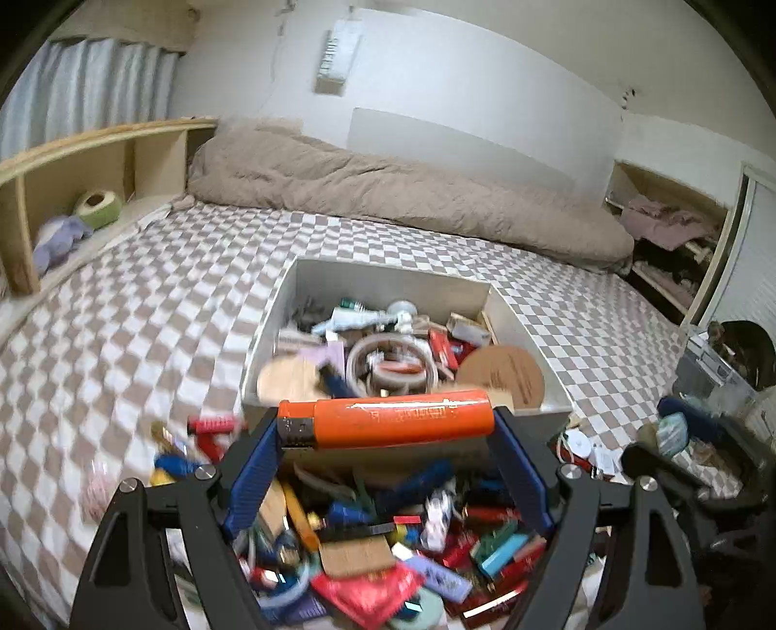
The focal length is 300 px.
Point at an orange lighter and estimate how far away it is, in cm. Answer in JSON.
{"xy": [338, 423], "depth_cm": 10.1}
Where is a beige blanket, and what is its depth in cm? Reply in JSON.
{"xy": [262, 167], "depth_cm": 83.0}
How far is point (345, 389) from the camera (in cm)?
24.7
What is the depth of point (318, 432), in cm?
9.9
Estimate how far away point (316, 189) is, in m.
0.91
